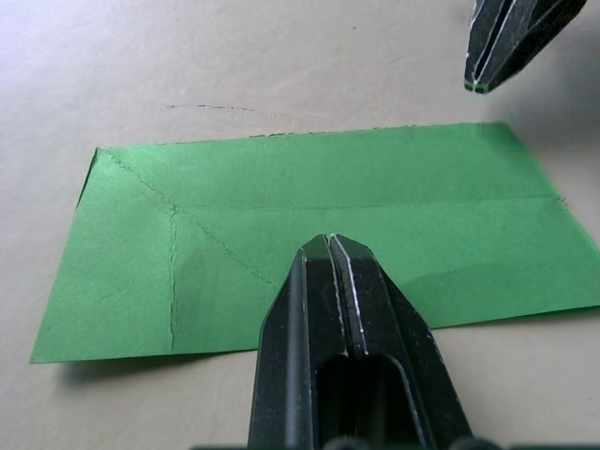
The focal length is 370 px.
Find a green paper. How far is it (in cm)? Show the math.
Pixel: (188, 232)
Opposite edges: (63, 257), (573, 218)
Span in pixels = sqrt((573 - 63)^2 + (257 - 218)^2) = 511 px
Physical span: about 15.4 cm
Depth = focal length * physical span / span in pixels = 370 * 15.4 / 511 = 11.2 cm
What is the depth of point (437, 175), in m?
0.12
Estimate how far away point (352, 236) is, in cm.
11.0
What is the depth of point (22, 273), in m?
0.10
